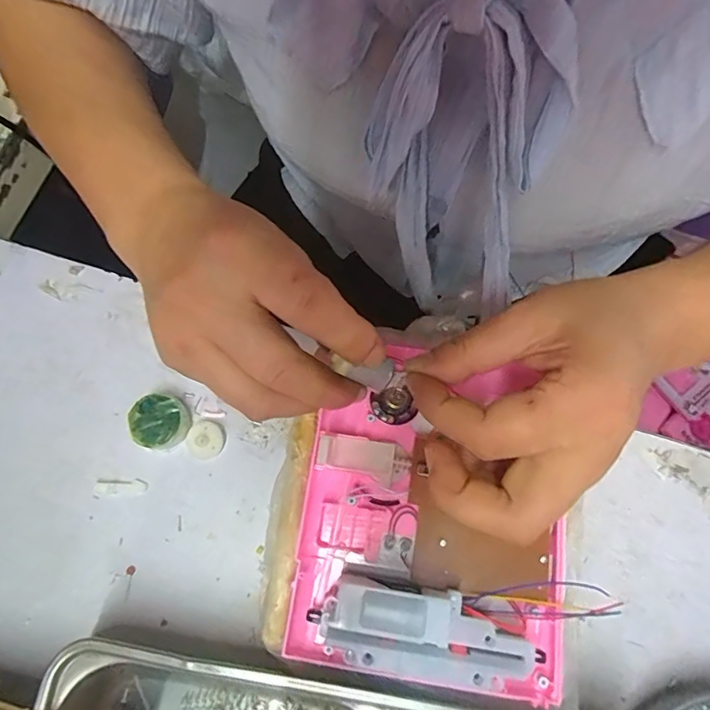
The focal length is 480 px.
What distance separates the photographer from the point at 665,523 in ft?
0.948

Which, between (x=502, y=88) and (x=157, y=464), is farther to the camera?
(x=157, y=464)

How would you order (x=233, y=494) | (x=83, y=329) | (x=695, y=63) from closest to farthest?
(x=695, y=63) < (x=233, y=494) < (x=83, y=329)

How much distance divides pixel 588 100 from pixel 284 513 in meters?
0.239

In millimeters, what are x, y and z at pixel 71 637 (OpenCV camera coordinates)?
(-158, 157, 269)

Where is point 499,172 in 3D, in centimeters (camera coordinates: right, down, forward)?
(6.5, -8.3, 21.9)

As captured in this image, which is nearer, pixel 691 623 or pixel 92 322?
pixel 691 623

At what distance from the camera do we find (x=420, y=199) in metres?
0.252

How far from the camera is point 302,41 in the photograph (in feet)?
0.700

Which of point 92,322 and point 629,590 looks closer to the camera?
point 629,590

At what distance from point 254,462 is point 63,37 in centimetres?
26.4

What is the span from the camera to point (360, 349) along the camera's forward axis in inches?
7.46

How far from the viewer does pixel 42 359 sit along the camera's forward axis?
1.054 feet

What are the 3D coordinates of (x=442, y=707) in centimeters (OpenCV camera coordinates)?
(4.1, 16.3, 22.4)

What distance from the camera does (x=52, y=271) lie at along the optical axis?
1.112ft

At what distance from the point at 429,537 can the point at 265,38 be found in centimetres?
25.5

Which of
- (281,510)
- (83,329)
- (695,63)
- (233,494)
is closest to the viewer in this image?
(695,63)

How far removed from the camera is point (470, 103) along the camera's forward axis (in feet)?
0.725

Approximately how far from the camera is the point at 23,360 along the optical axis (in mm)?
320

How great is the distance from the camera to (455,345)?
20.6 centimetres

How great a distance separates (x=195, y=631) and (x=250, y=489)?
0.267ft

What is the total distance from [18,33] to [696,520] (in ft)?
1.576

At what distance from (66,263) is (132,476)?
0.161 m
